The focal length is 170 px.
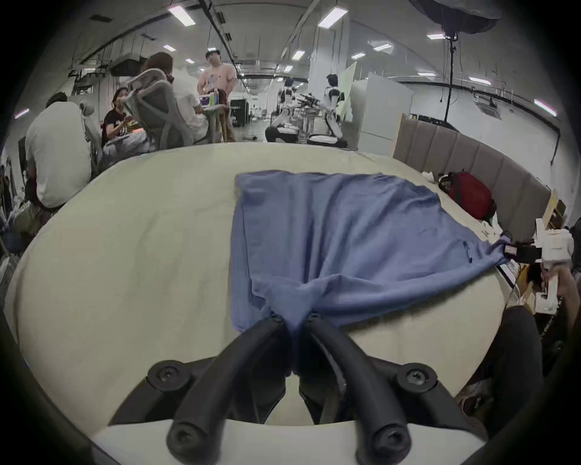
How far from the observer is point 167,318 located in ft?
0.432

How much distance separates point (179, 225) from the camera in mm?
248

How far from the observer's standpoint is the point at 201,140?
3.522 feet

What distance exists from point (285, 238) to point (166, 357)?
20.4 cm

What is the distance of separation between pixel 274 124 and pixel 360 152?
3.089 m

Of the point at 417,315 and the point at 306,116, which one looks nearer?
the point at 417,315

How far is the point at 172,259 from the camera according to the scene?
191 millimetres

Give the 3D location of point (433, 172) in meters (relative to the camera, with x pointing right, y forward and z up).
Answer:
(0.877, 0.780, 0.372)

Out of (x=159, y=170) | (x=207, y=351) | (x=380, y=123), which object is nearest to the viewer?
(x=207, y=351)

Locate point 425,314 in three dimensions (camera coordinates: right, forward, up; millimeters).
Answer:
(173, 160, -105)

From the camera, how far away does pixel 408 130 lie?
2.931ft

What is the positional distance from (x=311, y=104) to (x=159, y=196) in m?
3.162

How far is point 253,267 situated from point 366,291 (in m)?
0.127

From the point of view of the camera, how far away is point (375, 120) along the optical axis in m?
2.510

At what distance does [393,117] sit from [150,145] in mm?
3697

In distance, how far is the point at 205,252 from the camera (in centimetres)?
21.1

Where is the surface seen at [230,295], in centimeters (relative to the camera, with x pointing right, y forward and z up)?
(-6.4, 16.7, -6.6)

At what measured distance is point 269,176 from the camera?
398mm

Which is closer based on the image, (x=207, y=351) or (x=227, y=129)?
(x=207, y=351)

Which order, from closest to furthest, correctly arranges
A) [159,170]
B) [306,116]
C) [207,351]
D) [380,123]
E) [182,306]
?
[207,351] < [182,306] < [159,170] < [380,123] < [306,116]

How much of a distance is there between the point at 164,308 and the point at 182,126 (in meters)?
1.187

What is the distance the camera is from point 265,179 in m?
0.378

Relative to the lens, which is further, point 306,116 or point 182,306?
point 306,116
